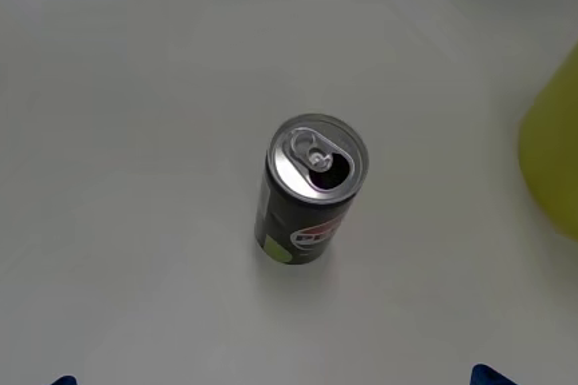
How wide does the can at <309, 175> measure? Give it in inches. 1.9 in
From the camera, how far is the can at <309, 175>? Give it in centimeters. 26.3 cm
